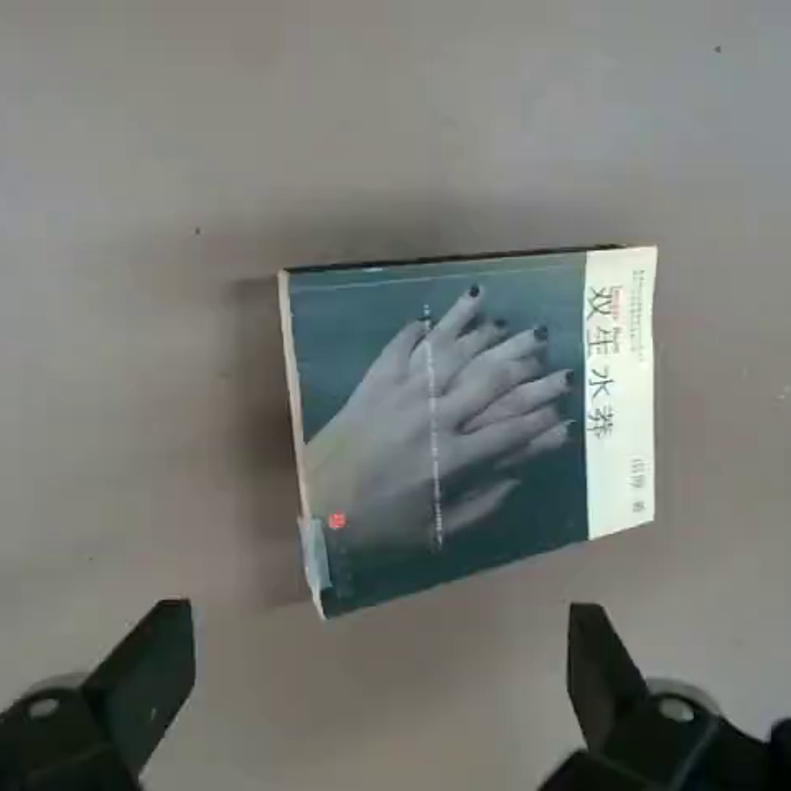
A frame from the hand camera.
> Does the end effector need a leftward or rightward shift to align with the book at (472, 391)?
right
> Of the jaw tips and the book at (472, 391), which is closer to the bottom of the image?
the jaw tips
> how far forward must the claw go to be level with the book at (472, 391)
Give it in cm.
17.5
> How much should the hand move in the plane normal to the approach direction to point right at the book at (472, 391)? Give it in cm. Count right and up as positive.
[3.2, 3.6]
